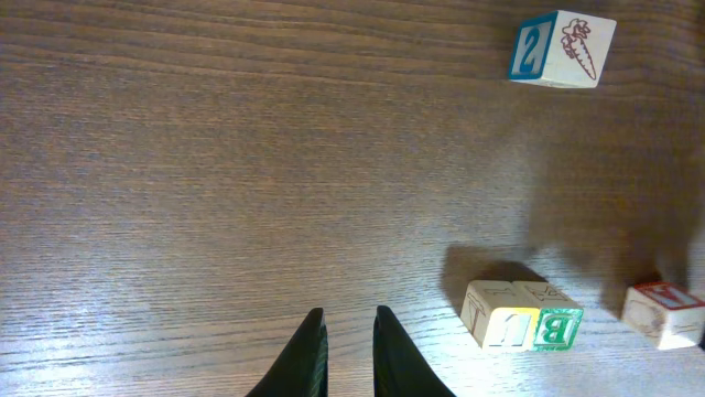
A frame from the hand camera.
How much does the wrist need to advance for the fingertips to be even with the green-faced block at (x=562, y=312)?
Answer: approx. 8.6 centimeters
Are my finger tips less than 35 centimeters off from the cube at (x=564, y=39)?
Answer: yes
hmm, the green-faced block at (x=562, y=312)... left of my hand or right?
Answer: right
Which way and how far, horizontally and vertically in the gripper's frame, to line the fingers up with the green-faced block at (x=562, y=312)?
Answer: right by 12.2 centimeters; down by 7.8 centimeters
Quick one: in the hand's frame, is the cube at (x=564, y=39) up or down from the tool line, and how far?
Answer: up by 6.7 centimeters
